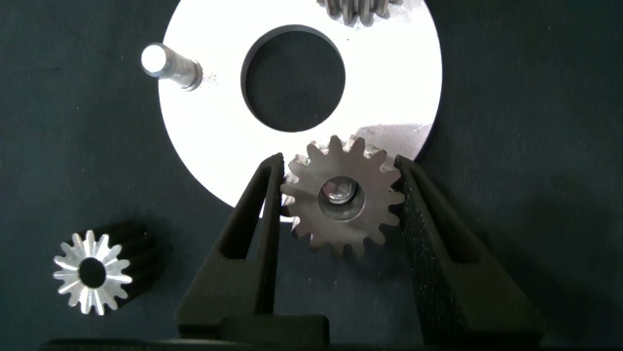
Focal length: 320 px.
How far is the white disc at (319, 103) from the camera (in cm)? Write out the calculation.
Actual size ≈ 13.5 cm
Endpoints: (161, 103), (437, 103)
Size in the image = 437 - 161 = 276 px
Distance from the camera = focal length · actual size / size in the image = 320 · 13.5 / 276 = 15.7 cm
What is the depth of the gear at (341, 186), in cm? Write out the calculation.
Actual size ≈ 3.6 cm
Endpoints: (340, 139), (344, 244)
Size in the image = √((344 - 340)² + (244 - 139)²) = 105 px
Distance from the camera = focal length · actual size / size in the image = 320 · 3.6 / 105 = 11.0 cm
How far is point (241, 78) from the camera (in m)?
0.156
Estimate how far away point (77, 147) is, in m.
0.174
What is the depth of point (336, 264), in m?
0.162
